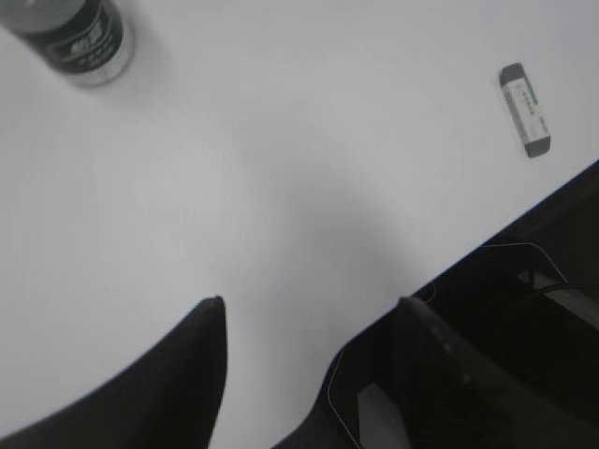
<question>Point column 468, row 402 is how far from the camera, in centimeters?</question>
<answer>7.3 centimeters</answer>
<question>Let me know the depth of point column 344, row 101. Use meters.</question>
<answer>0.321 meters</answer>
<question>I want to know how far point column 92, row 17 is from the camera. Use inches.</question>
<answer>10.4 inches</answer>
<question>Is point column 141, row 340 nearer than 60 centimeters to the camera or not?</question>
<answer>yes</answer>
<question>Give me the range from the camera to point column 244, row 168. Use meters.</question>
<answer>0.314 meters</answer>
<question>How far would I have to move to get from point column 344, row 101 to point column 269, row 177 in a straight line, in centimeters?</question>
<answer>7.5 centimeters</answer>
